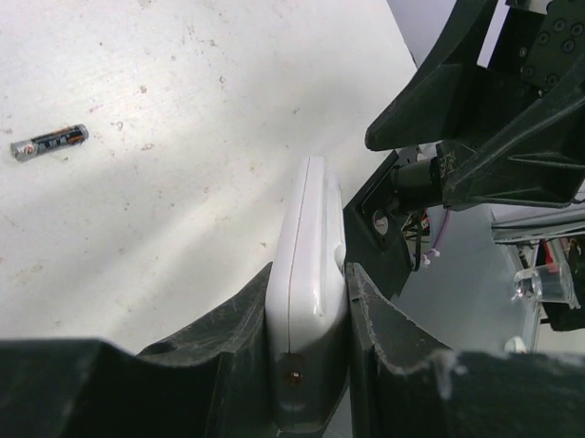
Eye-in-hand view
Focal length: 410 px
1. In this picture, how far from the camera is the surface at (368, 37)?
575 millimeters.
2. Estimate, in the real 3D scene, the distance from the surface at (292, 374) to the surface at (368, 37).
~568 millimeters
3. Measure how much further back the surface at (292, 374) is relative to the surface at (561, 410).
Roughly 74 millimeters farther from the camera.
